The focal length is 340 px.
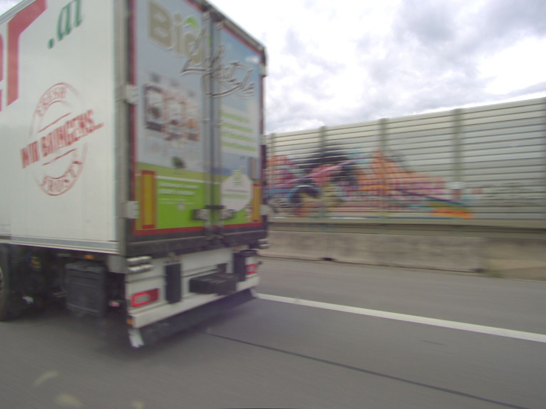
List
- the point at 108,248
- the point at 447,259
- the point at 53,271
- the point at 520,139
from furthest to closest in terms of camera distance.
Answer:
the point at 520,139 → the point at 447,259 → the point at 53,271 → the point at 108,248

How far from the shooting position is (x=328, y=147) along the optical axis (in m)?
11.6

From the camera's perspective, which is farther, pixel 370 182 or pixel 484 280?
pixel 370 182

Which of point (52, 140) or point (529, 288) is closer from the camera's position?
point (52, 140)

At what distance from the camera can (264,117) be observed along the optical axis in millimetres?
3571

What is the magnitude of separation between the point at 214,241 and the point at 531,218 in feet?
30.5

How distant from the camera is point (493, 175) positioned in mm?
9246

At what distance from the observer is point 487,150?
30.6ft

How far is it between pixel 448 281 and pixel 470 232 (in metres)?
2.61

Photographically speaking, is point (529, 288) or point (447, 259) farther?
point (447, 259)

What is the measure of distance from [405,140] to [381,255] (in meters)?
3.56

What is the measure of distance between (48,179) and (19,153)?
2.40 feet

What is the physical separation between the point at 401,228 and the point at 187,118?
899 centimetres

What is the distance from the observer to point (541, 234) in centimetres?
870

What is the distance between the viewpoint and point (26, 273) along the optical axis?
416 centimetres

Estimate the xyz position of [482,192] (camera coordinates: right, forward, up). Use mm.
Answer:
(5654, 9340, 308)

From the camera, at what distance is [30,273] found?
13.6 ft

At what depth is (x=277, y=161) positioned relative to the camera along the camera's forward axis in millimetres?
3884

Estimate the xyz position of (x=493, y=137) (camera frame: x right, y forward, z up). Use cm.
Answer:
(591, 930, 174)

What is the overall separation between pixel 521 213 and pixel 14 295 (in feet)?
35.6

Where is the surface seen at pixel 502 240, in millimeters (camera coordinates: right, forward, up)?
(6020, 9048, -900)

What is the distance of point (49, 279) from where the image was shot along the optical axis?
3.60 m

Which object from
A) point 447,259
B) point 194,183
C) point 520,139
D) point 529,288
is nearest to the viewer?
point 194,183
